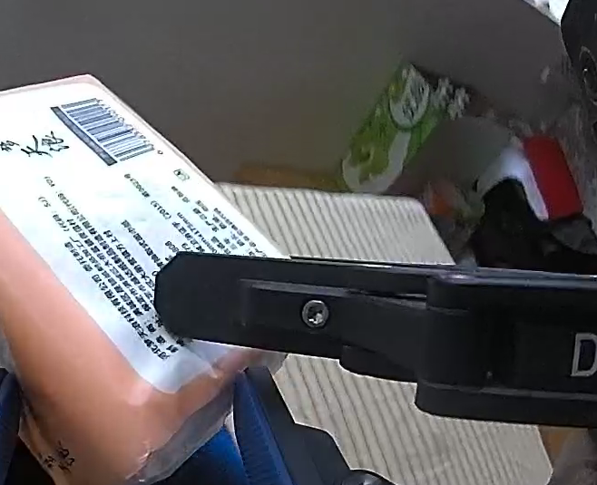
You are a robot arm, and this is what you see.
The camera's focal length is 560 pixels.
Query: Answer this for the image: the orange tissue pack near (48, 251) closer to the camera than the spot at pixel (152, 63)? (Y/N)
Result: Y
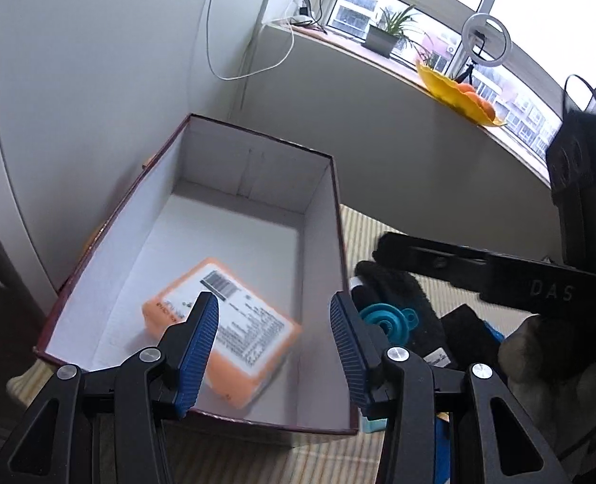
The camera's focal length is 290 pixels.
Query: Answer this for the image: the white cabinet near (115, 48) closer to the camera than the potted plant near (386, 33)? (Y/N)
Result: Y
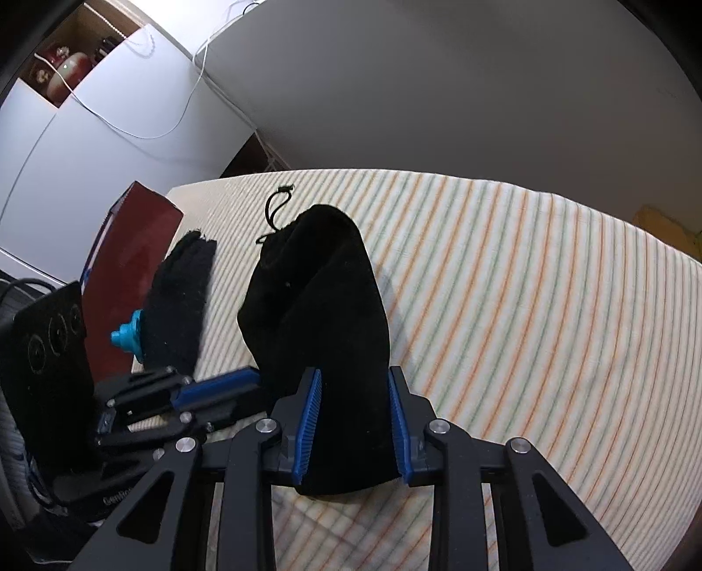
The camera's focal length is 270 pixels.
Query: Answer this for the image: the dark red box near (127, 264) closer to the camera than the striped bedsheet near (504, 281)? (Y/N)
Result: N
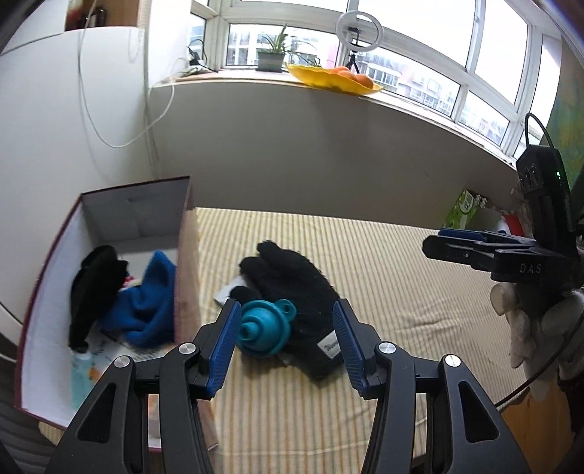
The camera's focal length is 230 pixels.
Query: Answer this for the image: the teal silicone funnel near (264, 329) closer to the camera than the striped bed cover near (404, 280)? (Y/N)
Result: Y
